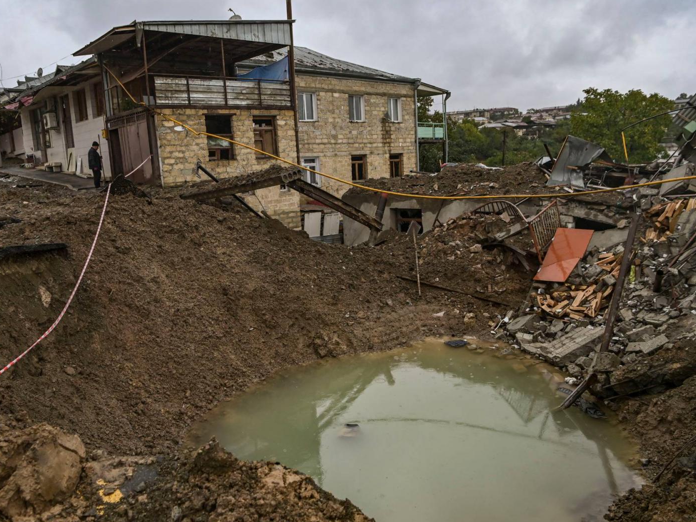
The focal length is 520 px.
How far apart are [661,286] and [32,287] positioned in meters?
10.6

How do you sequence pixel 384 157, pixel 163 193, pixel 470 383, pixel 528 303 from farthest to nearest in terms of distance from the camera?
pixel 384 157 → pixel 163 193 → pixel 528 303 → pixel 470 383

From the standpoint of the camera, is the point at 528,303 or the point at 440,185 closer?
the point at 528,303

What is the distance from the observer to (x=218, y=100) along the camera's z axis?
56.7 ft

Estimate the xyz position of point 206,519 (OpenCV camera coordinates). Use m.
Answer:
(-1.05, 1.91, 3.83)

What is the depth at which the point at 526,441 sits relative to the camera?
7.25 metres

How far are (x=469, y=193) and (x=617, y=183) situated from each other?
14.8 ft

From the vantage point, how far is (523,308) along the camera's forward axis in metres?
11.5

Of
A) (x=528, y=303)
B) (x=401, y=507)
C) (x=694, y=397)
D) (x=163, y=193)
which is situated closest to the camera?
(x=401, y=507)

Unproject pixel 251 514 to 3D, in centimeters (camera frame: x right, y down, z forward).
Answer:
(-73, 190, 390)

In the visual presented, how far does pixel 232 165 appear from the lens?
17718 millimetres

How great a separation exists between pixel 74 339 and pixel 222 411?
2432mm

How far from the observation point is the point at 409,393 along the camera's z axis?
877 cm

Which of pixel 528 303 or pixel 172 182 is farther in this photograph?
pixel 172 182

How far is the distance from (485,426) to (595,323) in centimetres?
388

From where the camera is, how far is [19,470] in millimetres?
3828

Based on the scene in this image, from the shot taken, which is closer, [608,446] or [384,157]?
[608,446]

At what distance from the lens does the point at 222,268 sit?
10934 mm

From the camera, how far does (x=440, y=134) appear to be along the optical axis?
29.2m

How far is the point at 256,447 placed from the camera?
719cm

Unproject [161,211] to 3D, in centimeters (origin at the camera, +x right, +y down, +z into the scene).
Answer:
(-411, -110, 1143)

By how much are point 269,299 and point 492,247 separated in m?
5.88

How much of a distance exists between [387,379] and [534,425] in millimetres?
2656
